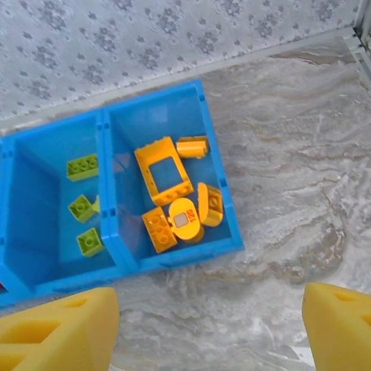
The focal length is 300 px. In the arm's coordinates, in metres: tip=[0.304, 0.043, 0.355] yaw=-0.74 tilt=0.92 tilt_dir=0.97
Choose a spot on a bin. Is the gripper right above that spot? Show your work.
Bin: pixel (183, 259)
Where the gripper would land: (257, 327)
Error right in the image ≈ -0.087 m
Error up in the image ≈ 0.083 m
Image right, in the arm's axes = (cos(yaw), sin(yaw)) = (cos(-0.74), sin(-0.74)) = (0.738, -0.674)
Image up, in the arm's axes = (-sin(yaw), cos(yaw)) = (0.674, 0.738)
Move = error right * image right + error up * image up = -0.087 * (0.738, -0.674) + 0.083 * (0.674, 0.738) = (-0.008, 0.120) m
New position = tip + move = (0.304, 0.043) + (-0.008, 0.120) = (0.296, 0.163) m
Distance to move = sqrt((-0.008)^2 + 0.120^2) = 0.120 m
Lined up (within 0.02 m)? 0.120 >= 0.02, so no
